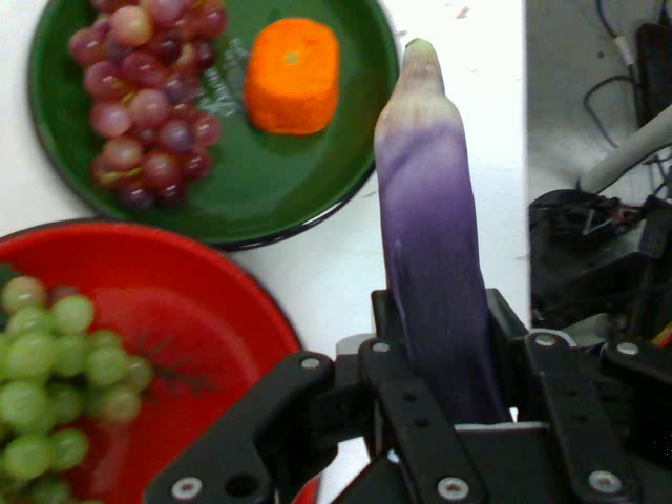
pixel 636,76 vs pixel 313,446 depth delta: 38 in
pixel 460,303 observed depth: 7 in
range to pixel 452,377: 7 in
spatial distance pixel 636,76 to pixel 452,377: 44 in
pixel 205,480 camera depth: 4 in
pixel 641,101 depth (from camera): 43 in
Euclidean pixel 460,303–pixel 313,446: 2 in
